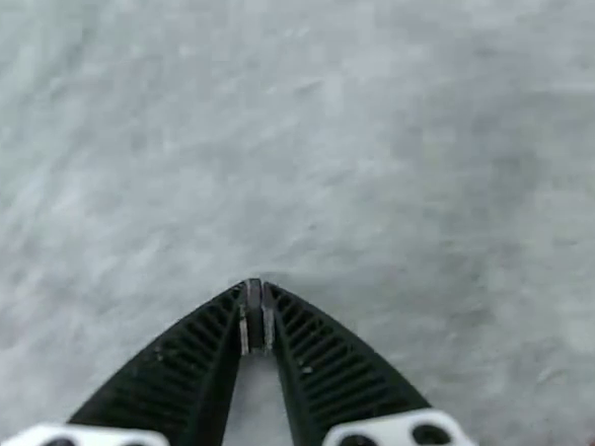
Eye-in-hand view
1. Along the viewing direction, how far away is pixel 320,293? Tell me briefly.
I'd estimate 12.6 cm.
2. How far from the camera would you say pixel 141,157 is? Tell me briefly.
About 11.7 cm from the camera.
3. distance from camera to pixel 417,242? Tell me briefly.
Close to 12.9 cm.
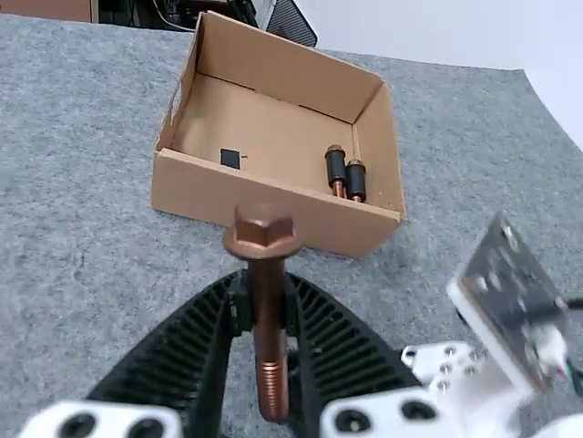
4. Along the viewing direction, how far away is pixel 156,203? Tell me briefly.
I'd estimate 31.3 cm.
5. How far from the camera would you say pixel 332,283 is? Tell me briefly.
About 33.4 cm from the camera.
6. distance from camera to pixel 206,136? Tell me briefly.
Close to 38.2 cm.
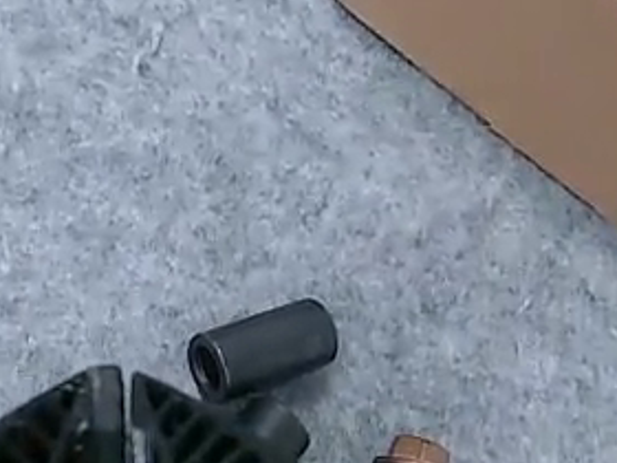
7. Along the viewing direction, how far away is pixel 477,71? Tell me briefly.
I'd estimate 30.2 cm.
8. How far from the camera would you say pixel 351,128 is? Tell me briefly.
About 29.8 cm from the camera.
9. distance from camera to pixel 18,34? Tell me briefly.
Close to 26.8 cm.
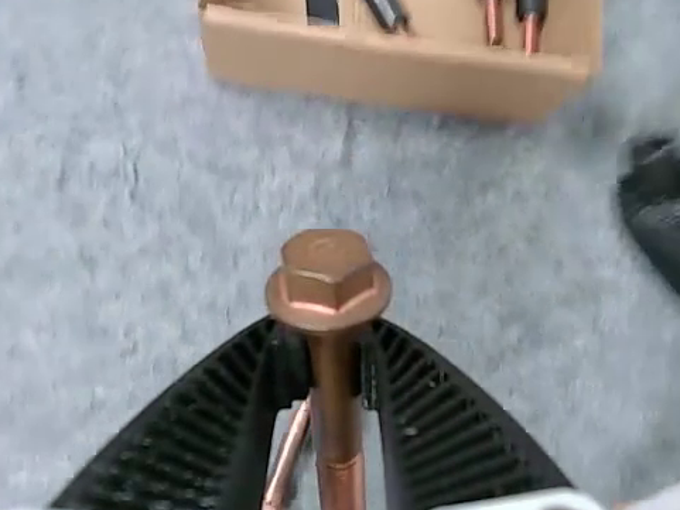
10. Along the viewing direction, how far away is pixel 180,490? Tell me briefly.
I'd estimate 8.7 cm.
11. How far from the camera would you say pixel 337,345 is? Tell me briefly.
About 11.9 cm from the camera.
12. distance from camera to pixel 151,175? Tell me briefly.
Close to 33.8 cm.
